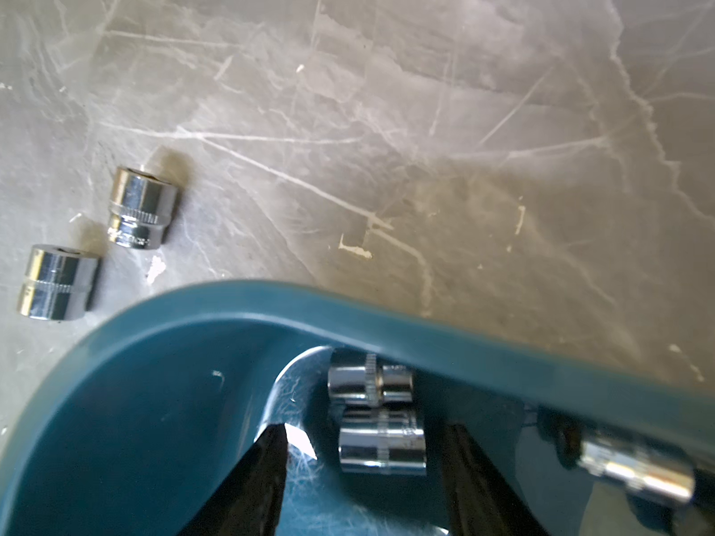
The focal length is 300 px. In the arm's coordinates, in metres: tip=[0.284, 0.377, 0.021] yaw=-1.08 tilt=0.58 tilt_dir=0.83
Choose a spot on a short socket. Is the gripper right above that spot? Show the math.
Short socket: at (142, 196)
Spot straight below the gripper: (356, 440)
Offset right in the image ≈ -0.078 m
Offset up in the image ≈ 0.075 m
Image right, in the arm's axes = (cos(yaw), sin(yaw)) = (cos(-1.08), sin(-1.08)) = (0.471, -0.882)
Image up, in the arm's axes = (-sin(yaw), cos(yaw)) = (0.882, 0.471)
Move = offset right * image right + offset up * image up = -0.078 * (0.471, -0.882) + 0.075 * (0.882, 0.471) = (0.029, 0.104) m
Goal = tip + move = (0.284, 0.377) + (0.029, 0.104) = (0.313, 0.481) m
Distance to move = sqrt(0.029^2 + 0.104^2) = 0.108 m
Lined up (within 0.02 m)? 0.108 >= 0.02, so no
